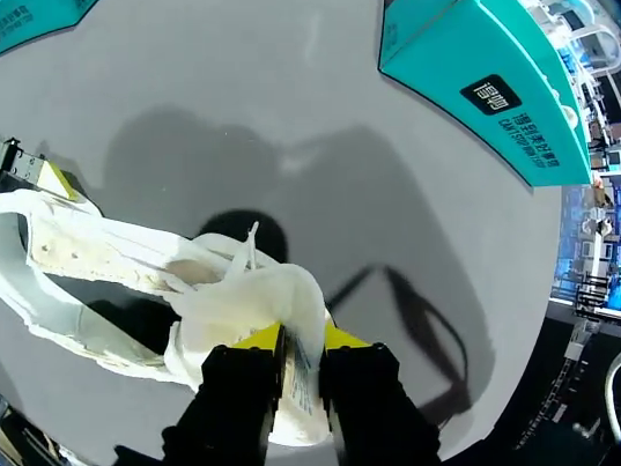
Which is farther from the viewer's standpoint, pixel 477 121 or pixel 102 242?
pixel 477 121

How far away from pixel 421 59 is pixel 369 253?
19.4 cm

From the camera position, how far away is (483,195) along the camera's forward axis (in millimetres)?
261

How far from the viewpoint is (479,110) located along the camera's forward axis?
205mm

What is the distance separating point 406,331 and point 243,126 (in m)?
0.25

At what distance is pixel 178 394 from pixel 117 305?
0.10 meters

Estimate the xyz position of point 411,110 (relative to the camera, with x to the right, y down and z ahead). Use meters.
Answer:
(0.109, -0.131, 0.224)

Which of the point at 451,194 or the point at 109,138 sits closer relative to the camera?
the point at 109,138

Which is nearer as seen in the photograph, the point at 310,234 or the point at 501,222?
the point at 310,234

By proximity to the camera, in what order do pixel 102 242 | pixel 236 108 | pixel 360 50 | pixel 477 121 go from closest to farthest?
pixel 102 242 < pixel 236 108 < pixel 360 50 < pixel 477 121

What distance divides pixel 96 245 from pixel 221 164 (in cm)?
12.3

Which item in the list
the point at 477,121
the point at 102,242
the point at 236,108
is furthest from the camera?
the point at 477,121

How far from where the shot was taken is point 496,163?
0.893ft

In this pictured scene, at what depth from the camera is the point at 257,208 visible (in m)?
0.19

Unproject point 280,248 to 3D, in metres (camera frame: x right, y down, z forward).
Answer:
(-0.024, 0.012, 0.192)

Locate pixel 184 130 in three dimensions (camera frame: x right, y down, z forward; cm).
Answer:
(-10.1, -8.4, 16.7)

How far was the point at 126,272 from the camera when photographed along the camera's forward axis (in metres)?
0.15

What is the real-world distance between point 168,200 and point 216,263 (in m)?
0.07

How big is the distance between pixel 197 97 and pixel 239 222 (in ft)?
0.38

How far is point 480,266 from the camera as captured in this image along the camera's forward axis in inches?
10.34

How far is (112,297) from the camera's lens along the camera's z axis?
15.2 cm

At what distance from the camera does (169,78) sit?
0.16m

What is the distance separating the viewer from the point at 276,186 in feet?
0.62
